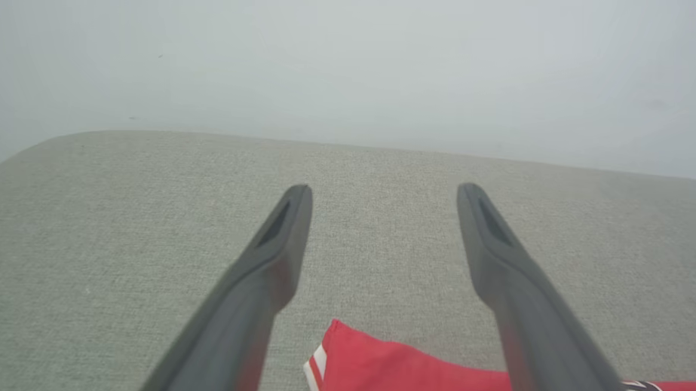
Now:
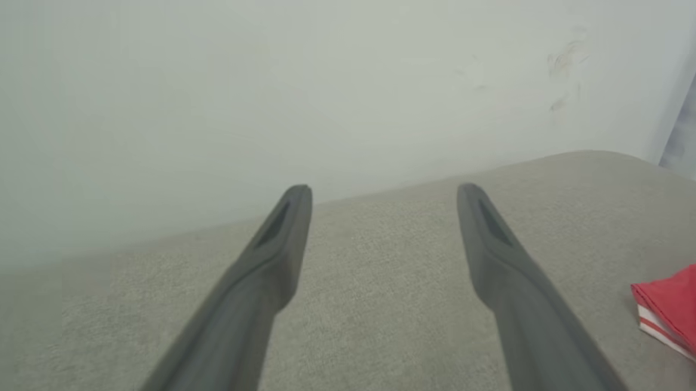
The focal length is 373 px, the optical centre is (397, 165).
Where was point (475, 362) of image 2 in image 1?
[622, 274]
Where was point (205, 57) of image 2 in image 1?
[451, 35]
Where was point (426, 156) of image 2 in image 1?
[588, 152]
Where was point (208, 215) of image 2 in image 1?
[412, 149]
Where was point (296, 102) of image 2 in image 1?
[501, 82]
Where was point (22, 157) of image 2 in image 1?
[323, 78]
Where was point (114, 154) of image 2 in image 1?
[373, 90]
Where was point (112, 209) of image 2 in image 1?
[358, 127]
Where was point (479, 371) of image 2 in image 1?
[624, 279]
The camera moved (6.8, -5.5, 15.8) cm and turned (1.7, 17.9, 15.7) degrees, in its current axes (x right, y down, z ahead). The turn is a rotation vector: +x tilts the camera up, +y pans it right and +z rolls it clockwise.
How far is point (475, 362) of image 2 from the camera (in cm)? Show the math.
Match in image 1: (622, 274)
Lens distortion: small
Without the rotation = (622, 274) rotated by (-1.7, -17.9, -15.7) degrees = (505, 229)
Shift in y = 229 - 362 = -133 px
Pixels from centre = 229 - 165 = 64 px
Depth = (focal length · move down - pixels from centre · move ahead) / shift = (373 · (-5.5) - 64 · 15.8) / (-133) = (-2051.5 - 1011.2) / (-133) = -3062.7 / (-133) = 23.0 cm
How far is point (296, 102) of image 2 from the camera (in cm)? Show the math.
Match in image 1: (501, 82)
Lens distortion: small
Without the rotation = (501, 82) rotated by (-1.7, -17.9, -15.7) degrees = (359, 87)
Shift in x = 359 - 296 = 63 px
Pixels from centre = 359 - 397 = -38 px
Depth = (focal length · move right - pixels from centre · move ahead) / shift = (373 · 6.8 - (-38) · 15.8) / 63 = (2536.4 - (-600.4)) / 63 = 3136.8 / 63 = 49.8 cm
